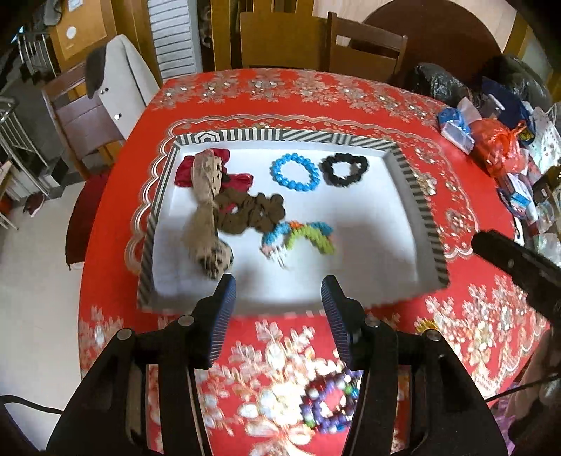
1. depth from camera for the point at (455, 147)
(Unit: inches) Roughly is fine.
Roughly 15 inches
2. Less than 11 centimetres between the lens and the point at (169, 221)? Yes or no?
No
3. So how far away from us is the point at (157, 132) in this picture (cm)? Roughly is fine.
Roughly 31 centimetres
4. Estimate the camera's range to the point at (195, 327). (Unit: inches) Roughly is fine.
Roughly 3 inches
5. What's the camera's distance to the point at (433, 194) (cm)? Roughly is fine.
Roughly 29 centimetres
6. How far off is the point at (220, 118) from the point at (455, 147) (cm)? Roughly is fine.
Roughly 56 centimetres
